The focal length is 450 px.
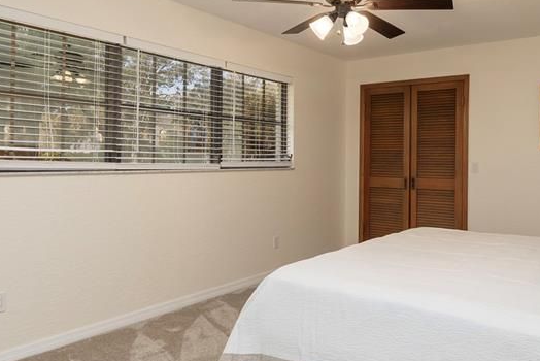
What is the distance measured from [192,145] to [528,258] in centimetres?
265

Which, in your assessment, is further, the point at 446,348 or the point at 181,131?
the point at 181,131

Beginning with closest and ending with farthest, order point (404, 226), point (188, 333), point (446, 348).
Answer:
point (446, 348)
point (188, 333)
point (404, 226)

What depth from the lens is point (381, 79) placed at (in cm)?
498

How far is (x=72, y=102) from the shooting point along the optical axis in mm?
3145

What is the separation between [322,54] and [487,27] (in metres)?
1.85

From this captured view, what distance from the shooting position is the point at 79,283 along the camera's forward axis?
322 centimetres

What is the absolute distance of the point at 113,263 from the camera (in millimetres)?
3381

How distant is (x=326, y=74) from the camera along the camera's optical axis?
4995mm

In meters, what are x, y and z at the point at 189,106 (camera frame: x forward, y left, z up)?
(3.78, 0.61, 0.61)

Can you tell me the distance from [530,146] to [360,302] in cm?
304

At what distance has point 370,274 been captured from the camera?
6.75ft

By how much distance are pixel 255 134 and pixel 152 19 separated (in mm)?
1353

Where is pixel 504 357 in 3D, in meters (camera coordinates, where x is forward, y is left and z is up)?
(1.44, -0.81, -0.61)

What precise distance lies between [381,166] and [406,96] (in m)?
0.87

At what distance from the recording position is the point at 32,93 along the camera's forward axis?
2971 mm

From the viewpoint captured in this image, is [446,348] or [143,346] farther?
[143,346]

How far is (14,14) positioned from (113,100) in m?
0.74

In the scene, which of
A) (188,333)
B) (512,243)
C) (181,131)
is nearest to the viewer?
(512,243)

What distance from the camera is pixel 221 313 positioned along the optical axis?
11.7 ft

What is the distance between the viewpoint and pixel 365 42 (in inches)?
172

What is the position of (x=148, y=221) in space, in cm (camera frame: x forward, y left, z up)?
(356, 85, -29)

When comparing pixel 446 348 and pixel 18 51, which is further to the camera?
pixel 18 51
